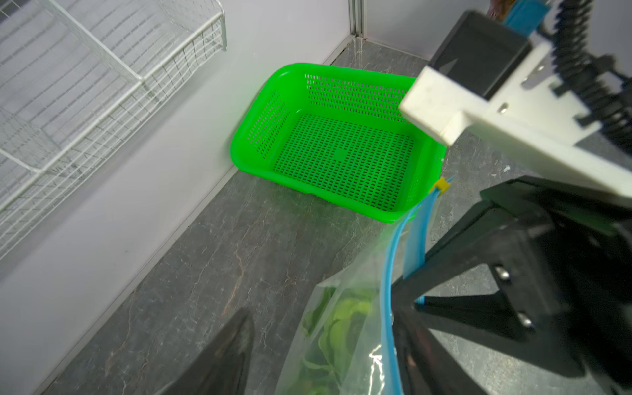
**What about the green basket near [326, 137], within 19cm of the jaw tips? (Y/N)**
N.

